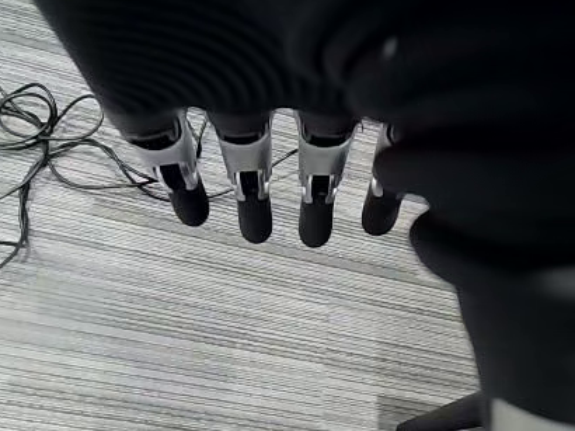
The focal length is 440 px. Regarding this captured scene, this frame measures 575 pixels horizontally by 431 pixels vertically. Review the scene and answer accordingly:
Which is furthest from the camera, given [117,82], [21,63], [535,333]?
[21,63]

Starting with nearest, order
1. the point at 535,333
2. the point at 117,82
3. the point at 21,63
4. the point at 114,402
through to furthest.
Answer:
the point at 535,333
the point at 117,82
the point at 114,402
the point at 21,63

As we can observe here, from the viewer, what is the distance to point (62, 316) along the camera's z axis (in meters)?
0.588

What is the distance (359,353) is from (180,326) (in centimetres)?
26.5

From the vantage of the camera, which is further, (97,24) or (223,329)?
(223,329)

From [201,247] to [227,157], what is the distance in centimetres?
54.1

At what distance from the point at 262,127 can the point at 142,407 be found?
51.8 centimetres

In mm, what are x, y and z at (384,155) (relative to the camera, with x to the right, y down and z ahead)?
(17, -10, 79)

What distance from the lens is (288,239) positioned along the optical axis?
72.4cm

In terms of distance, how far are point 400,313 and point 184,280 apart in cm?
34.0

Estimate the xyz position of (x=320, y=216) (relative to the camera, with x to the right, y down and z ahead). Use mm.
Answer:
(14, 1, 183)

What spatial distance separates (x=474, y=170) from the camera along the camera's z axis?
6.2cm

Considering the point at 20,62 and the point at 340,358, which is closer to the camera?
the point at 340,358

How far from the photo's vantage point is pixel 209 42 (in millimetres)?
79

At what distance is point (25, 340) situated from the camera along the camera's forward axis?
0.567 m

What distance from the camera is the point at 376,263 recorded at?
2.389 ft

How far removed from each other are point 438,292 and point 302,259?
0.242 meters

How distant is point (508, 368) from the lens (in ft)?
0.228

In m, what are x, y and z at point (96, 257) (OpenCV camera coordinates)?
(-0.278, 0.063, 0.640)

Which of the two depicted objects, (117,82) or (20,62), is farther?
(20,62)

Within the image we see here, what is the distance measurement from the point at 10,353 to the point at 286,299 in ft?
1.239

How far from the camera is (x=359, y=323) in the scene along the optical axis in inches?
25.67

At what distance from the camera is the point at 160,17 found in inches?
2.98
